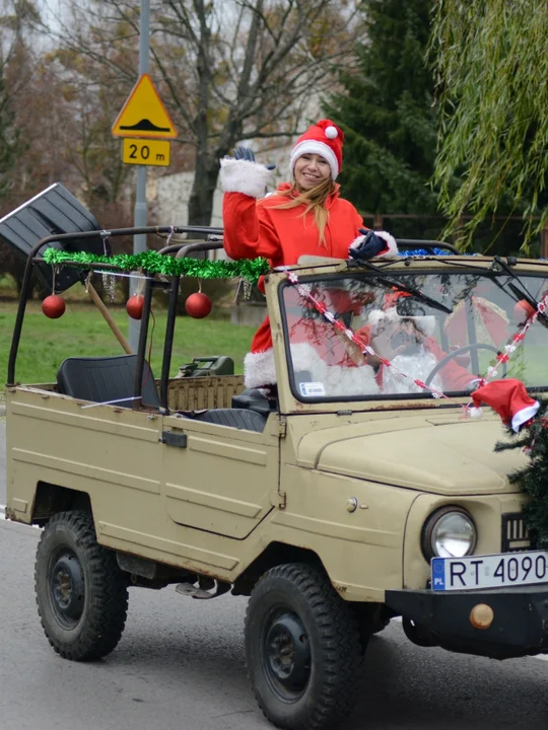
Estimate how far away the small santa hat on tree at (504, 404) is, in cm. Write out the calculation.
Edge pixels: (482, 384), (533, 417)
Actual span ≈ 21.4 cm
Apparent span = √((533 − 482)² + (417 − 384)²) = 61 px
Focal length ≈ 2520 px
Depth = focal length × actual span / apparent span = 2520 × 21.4 / 61 = 884.1 cm
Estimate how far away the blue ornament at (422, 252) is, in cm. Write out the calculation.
Edge pixels: (398, 254), (452, 252)
Actual span ≈ 24.9 cm
Apparent span = √((452 − 398)² + (254 − 252)²) = 54 px
Depth = focal length × actual span / apparent span = 2520 × 24.9 / 54 = 1162.0 cm
